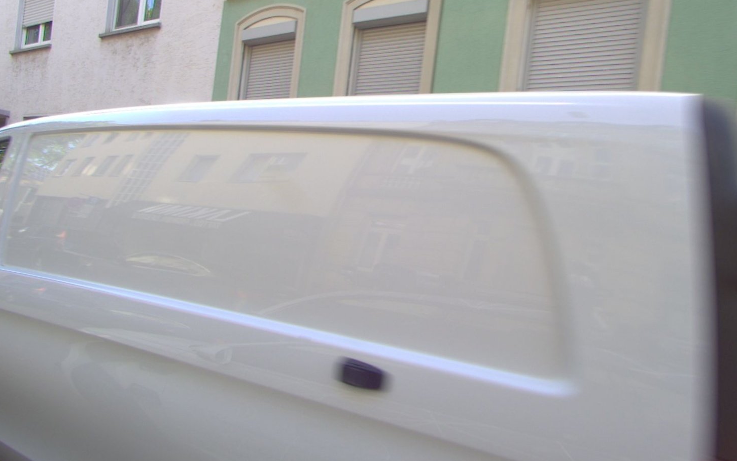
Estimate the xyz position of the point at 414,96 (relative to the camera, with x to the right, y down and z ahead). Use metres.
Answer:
(0.12, -0.32, 1.26)

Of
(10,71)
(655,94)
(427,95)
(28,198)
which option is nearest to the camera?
(655,94)

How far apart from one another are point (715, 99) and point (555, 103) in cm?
31

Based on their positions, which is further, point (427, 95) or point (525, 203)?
point (427, 95)

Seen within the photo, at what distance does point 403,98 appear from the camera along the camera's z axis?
4.24 ft

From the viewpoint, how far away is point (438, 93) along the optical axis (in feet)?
3.88

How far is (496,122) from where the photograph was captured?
1135 mm

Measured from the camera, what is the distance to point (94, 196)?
1.89 meters

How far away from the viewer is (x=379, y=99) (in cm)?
132

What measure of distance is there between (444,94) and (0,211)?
2.14m

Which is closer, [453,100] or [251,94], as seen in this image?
[453,100]

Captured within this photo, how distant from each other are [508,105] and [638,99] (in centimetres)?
31

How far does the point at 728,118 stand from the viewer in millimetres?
1242

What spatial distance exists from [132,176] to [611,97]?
1.54m

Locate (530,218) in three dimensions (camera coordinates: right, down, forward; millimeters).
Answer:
(343, -24, 1036)

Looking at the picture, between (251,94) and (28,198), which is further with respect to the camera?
(28,198)

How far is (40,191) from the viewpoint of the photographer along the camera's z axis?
83.0 inches

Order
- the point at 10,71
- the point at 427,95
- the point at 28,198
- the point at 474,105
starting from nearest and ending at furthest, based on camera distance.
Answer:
1. the point at 427,95
2. the point at 474,105
3. the point at 28,198
4. the point at 10,71

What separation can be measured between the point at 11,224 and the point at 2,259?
157 millimetres

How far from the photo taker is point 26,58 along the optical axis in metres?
10.8

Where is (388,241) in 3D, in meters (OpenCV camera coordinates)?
(0.05, 0.03, 1.19)

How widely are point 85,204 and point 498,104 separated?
60.6 inches

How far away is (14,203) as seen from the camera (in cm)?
227
